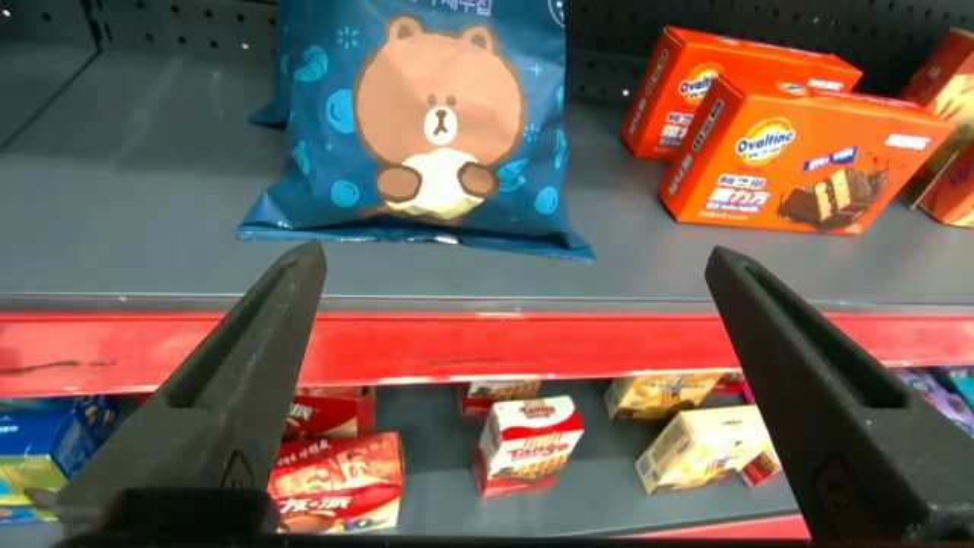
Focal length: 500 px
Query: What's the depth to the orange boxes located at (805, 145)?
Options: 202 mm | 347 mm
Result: 347 mm
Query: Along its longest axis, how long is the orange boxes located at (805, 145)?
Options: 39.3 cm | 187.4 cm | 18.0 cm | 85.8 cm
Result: 18.0 cm
